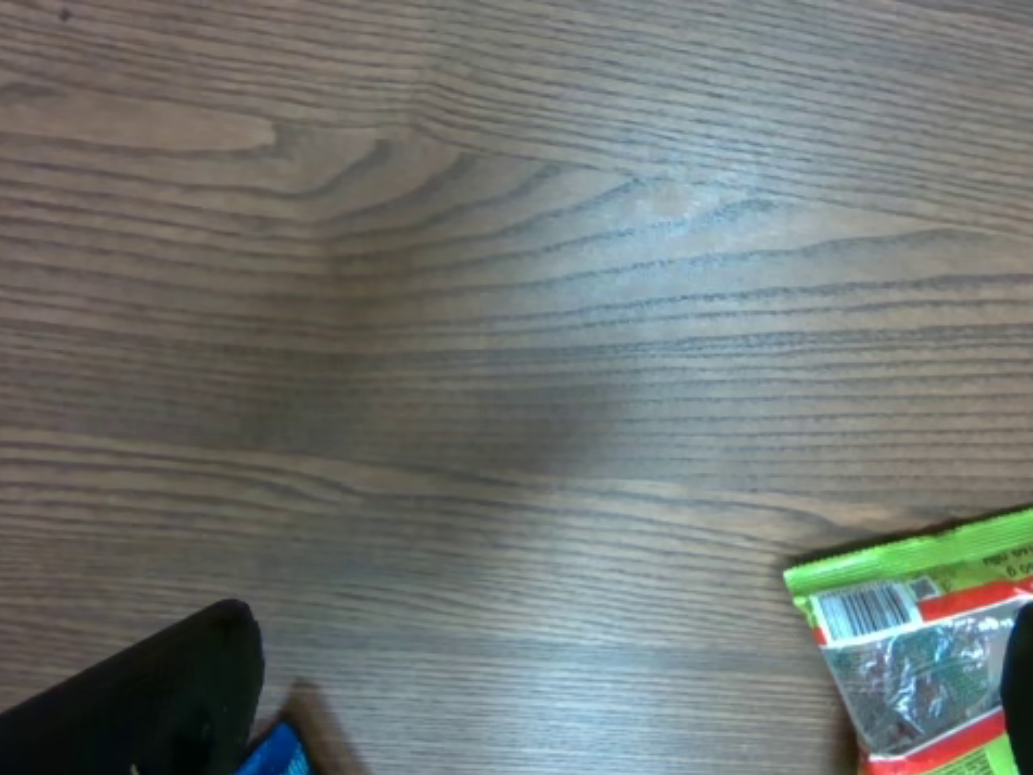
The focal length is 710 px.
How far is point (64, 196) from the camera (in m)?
0.243
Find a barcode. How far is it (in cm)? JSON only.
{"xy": [866, 608], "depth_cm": 30.1}
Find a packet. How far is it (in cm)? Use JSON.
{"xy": [910, 604], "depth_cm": 30.0}
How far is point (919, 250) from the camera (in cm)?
28.6
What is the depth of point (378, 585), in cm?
28.2
